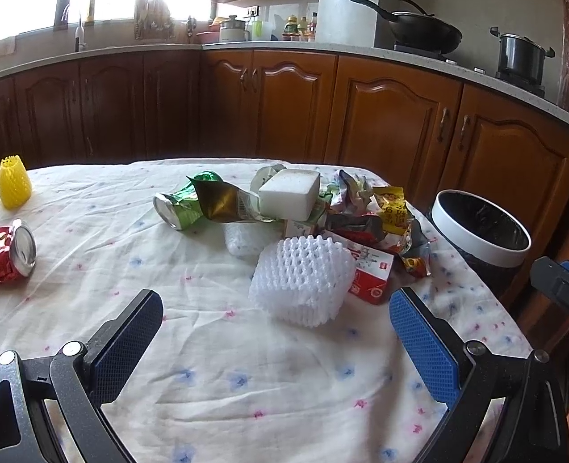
- What's the z-distance of pixel (113, 360) from the camera? Give it in inches. Just the number.
= 2.6
- I'd like the distance from the camera to pixel (277, 85). Give it in inches. Just the number.
= 41.8
- how far behind pixel (328, 256), depth-wise, is pixel (323, 206)? Give it in inches. Just the number.
= 3.9
- Depth to pixel (342, 87), please. Give it in inches. Just the number.
= 34.6
- camera to pixel (341, 100) distance pls
Give it in inches. Just the number.
= 35.6
- Let me know the depth of pixel (303, 23). Give it in inches. Just the number.
= 52.0
- how far apart pixel (113, 360) and pixel (277, 85)
Give it in inches. Just the number.
= 47.1
